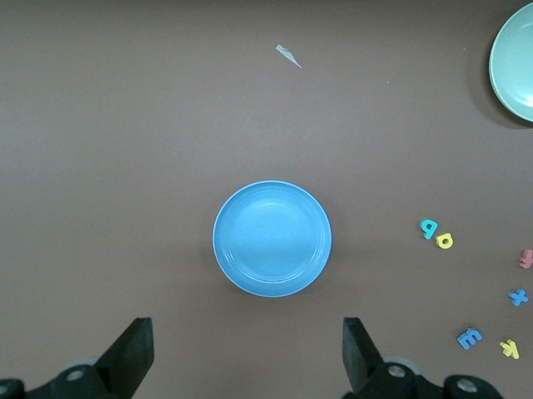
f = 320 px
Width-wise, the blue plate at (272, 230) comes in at 19.6cm.
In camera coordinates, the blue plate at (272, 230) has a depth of 55.7cm.
